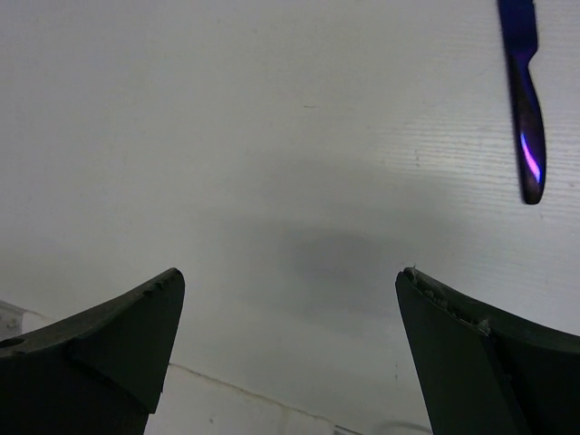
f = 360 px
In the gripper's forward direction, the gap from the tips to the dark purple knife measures 17.1 cm.
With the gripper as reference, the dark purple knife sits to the right.
